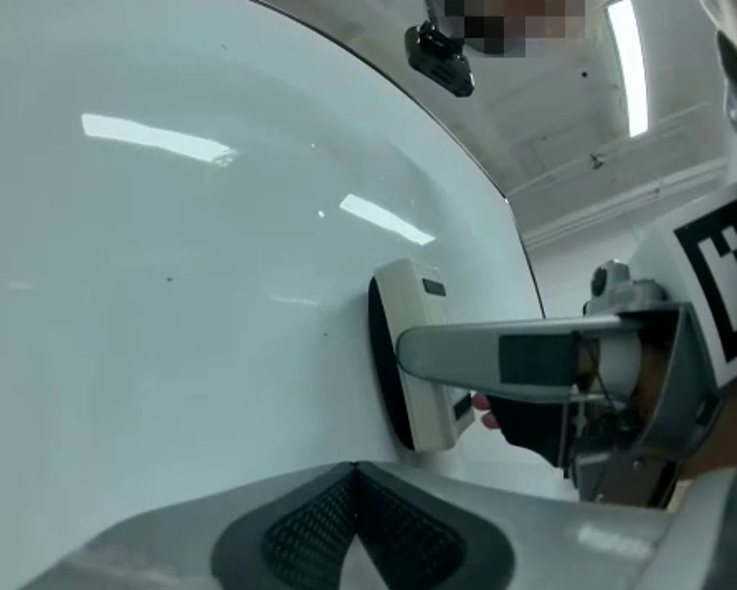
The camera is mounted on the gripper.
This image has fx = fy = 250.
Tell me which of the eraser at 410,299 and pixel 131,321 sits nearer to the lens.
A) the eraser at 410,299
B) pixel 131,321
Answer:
B)
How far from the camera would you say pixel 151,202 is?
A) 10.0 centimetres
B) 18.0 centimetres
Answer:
A)
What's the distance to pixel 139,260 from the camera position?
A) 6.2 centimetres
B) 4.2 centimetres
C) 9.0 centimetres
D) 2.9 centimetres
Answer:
C)
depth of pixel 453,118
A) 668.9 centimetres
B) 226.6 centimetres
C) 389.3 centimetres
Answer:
B)
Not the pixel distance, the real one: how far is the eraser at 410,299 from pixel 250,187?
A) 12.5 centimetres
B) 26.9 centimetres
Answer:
A)
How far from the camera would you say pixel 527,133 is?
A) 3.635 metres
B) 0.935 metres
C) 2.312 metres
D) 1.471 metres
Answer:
C)
